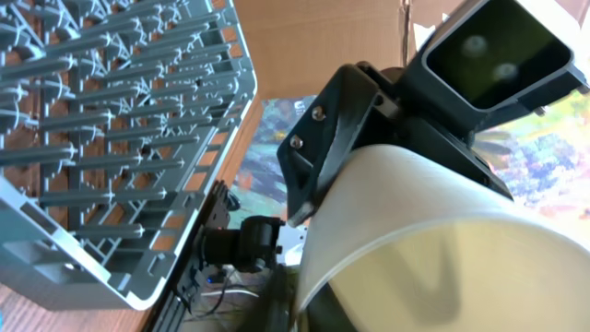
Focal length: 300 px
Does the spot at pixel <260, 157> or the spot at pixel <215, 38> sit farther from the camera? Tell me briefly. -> It's the spot at pixel <260, 157>.
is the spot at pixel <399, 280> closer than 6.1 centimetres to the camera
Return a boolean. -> False
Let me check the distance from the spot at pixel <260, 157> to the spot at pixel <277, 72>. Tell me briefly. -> About 31.5 centimetres.
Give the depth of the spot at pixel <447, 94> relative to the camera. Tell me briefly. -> Close to 14.9 centimetres.
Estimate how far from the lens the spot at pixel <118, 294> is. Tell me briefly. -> Roughly 26.5 centimetres.
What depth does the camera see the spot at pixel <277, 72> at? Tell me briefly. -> Around 87.1 centimetres.
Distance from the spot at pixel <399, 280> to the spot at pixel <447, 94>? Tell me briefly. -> It comes to 9.4 centimetres.
